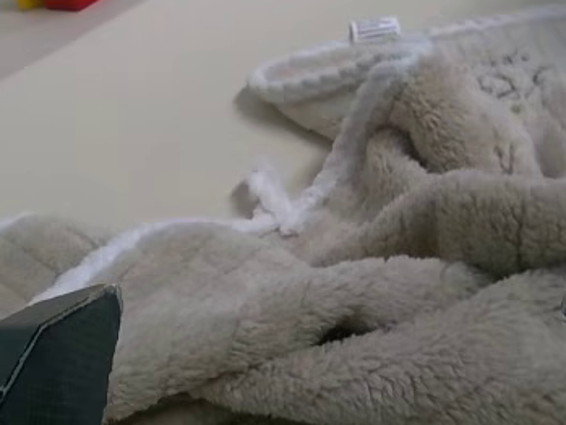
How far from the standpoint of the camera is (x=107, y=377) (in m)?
0.10

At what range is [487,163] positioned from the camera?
20.7cm

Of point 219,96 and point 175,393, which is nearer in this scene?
point 175,393

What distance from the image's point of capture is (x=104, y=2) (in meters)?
0.50

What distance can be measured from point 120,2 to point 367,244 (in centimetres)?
38.1

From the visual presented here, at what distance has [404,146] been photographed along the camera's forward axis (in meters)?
0.22

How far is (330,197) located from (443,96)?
5.4cm

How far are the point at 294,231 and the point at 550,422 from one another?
0.12 metres

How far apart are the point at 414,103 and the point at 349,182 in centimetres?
3.9

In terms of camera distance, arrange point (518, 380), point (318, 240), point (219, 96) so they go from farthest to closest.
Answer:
point (219, 96) > point (318, 240) > point (518, 380)

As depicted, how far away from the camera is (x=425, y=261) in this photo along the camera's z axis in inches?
6.05

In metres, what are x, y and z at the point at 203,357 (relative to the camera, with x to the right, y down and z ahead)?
(-0.018, 0.034, 0.146)

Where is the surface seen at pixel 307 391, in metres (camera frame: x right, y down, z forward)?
(0.005, 0.039, 0.138)

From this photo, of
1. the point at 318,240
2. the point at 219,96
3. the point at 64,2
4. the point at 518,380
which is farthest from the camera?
the point at 64,2

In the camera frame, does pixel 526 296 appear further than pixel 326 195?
No

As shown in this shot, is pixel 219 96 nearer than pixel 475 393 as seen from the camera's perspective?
No

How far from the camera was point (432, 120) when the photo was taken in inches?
8.26

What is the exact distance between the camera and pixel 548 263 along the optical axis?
0.14 m

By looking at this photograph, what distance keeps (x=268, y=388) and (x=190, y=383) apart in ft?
0.06

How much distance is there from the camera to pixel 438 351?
0.13 meters

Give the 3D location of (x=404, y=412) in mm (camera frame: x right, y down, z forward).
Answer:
(25, 42, 131)

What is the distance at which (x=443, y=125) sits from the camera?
20.9 centimetres

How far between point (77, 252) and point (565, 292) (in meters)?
0.14
